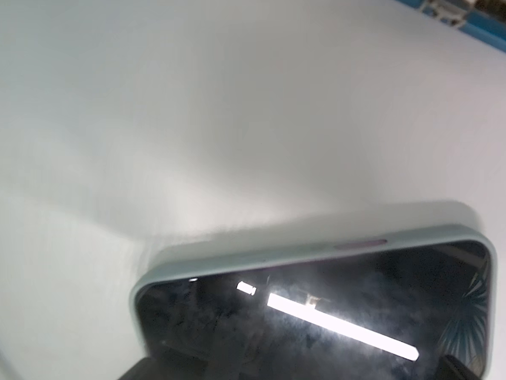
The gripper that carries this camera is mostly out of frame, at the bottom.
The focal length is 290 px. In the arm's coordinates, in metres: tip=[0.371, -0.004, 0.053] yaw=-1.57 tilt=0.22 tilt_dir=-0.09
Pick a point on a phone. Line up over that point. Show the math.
Phone: pixel (323, 325)
Going straight down, the gripper lands at: (295, 316)
Error right in the image ≈ 0.012 m
Error up in the image ≈ -0.004 m
Image right, in the arm's axes = (cos(yaw), sin(yaw)) = (cos(-1.57), sin(-1.57)) = (0.001, -1.000)
Image up, in the arm's axes = (-sin(yaw), cos(yaw)) = (1.000, 0.001)
Move = error right × image right + error up × image up = 0.012 × (0.001, -1.000) + (-0.004) × (1.000, 0.001) = (-0.004, -0.012) m
Target = tip + move = (0.371, -0.004) + (-0.004, -0.012) = (0.367, -0.016) m
Distance to move = √((-0.004)² + (-0.012)²) = 0.013 m
Lined up already (within 0.02 m)? 0.013 < 0.02, so yes
